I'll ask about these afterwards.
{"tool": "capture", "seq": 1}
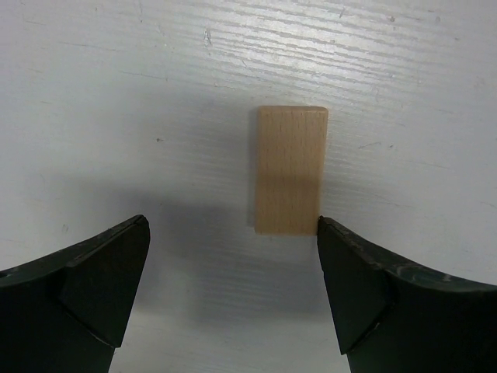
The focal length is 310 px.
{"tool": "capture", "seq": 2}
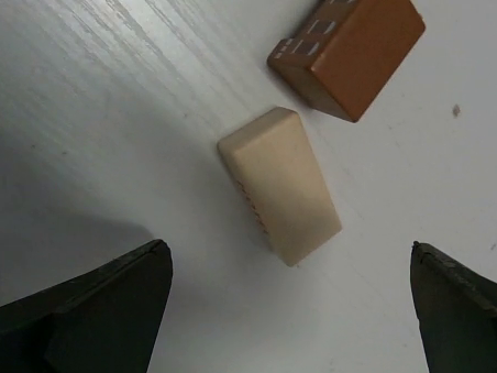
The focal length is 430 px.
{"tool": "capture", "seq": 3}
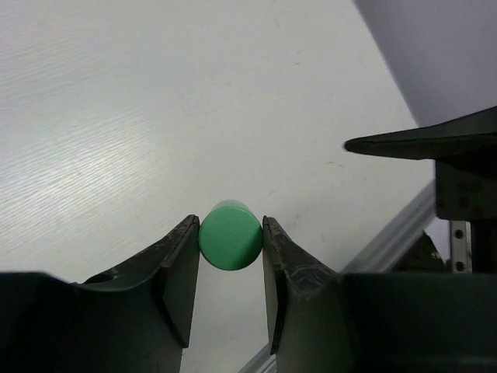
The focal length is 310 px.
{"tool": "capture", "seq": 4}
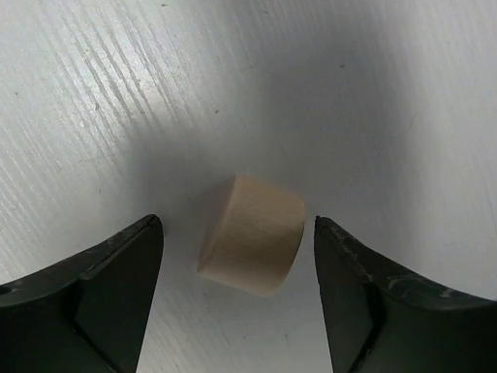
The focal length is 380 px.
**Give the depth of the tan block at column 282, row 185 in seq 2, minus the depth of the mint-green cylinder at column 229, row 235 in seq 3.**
2.8 centimeters

